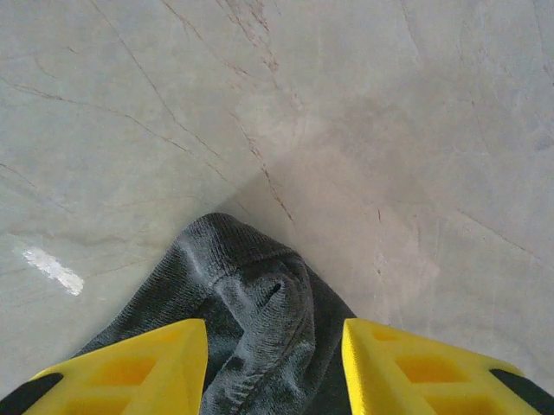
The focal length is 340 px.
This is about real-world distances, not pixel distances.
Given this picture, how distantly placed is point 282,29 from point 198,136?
4.9 centimetres

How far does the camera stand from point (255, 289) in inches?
4.57

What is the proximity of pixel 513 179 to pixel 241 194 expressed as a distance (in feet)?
0.427

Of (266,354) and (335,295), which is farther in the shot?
(335,295)

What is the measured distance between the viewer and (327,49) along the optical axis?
12.7cm

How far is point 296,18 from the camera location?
12.2 cm

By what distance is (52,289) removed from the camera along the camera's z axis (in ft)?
0.422

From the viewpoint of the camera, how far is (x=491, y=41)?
0.460 ft

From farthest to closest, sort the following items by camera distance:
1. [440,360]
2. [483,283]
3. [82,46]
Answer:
1. [483,283]
2. [82,46]
3. [440,360]

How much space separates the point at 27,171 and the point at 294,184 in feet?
0.317

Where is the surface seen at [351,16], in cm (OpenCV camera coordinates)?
(3.0, -7.2, 12.6)

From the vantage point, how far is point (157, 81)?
11.8 centimetres

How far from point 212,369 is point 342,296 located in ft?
0.214

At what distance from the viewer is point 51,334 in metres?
0.133

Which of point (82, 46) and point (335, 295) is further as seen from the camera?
point (335, 295)

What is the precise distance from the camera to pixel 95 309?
13.4 centimetres

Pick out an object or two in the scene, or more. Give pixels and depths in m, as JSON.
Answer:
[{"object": "t-shirt", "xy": [251, 294], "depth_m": 0.116}]

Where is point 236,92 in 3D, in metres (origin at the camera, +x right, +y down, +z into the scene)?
(-0.013, -0.042, 0.124)
